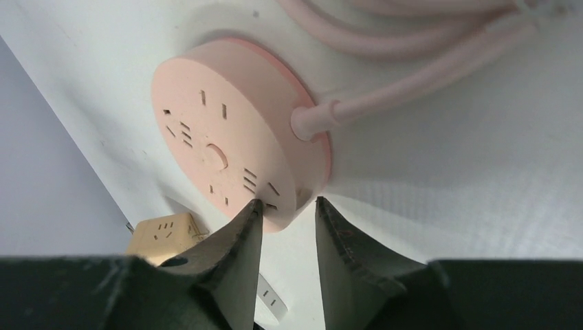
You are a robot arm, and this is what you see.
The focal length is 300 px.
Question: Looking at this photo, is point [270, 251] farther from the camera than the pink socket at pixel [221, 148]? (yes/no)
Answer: Yes.

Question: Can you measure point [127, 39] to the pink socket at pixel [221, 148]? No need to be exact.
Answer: About 11 cm.

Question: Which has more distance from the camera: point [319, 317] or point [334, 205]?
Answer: Point [319, 317].

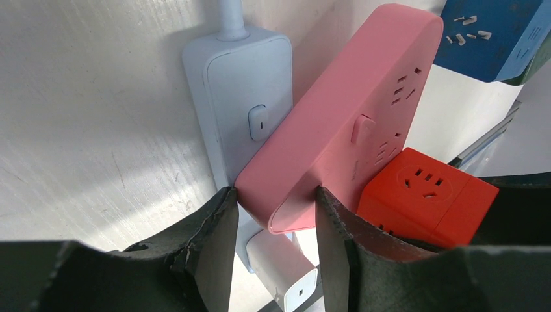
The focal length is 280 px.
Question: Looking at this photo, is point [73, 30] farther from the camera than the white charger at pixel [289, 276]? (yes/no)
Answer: No.

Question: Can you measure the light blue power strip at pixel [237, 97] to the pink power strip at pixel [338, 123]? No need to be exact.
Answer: About 5 cm.

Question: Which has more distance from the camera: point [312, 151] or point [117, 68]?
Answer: Point [312, 151].

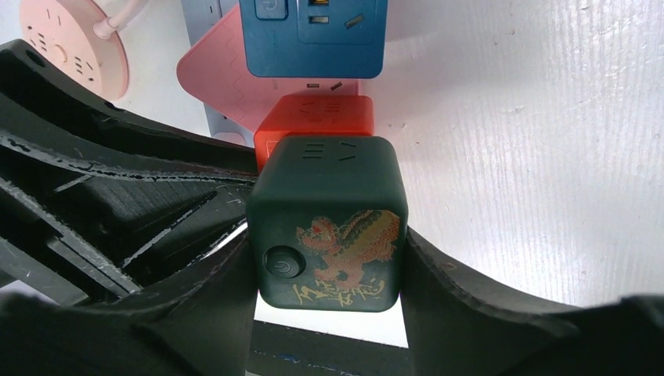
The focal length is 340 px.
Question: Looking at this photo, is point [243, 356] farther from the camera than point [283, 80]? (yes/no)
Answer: No.

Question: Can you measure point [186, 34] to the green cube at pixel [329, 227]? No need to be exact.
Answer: About 24 cm.

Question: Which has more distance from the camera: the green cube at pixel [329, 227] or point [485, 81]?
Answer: Point [485, 81].

